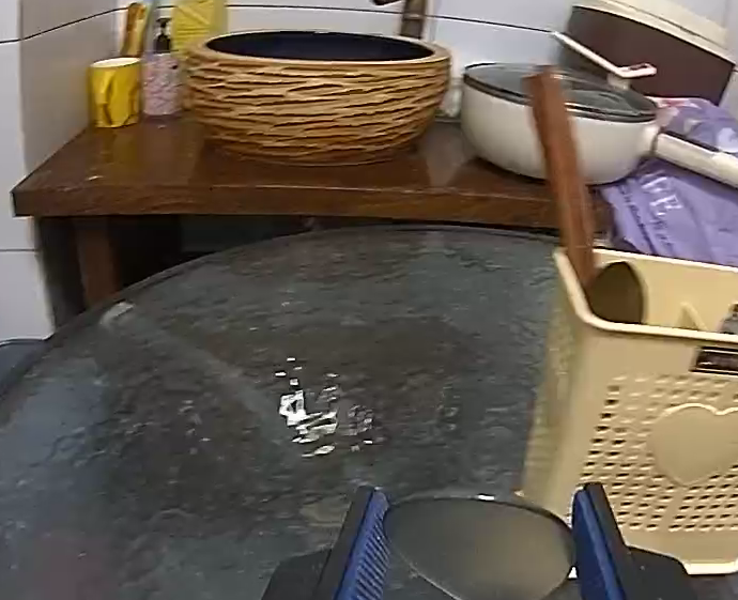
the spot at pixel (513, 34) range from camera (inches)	46
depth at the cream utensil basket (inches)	10
